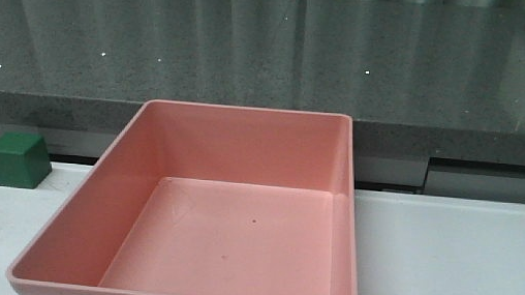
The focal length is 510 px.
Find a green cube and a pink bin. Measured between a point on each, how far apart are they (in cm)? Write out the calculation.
Green cube: at (18, 156), depth: about 59.6 cm
Pink bin: at (213, 213), depth: about 58.3 cm
Difference across the image: about 23.7 cm
Depth difference = 59.6 - 58.3 = 1.3 cm
Distance = sqrt(difference across the image^2 + depth difference^2) = sqrt(23.7^2 + 1.3^2) = 23.7 cm
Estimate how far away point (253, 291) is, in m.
0.482
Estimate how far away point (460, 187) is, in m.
0.630
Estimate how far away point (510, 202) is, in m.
0.630
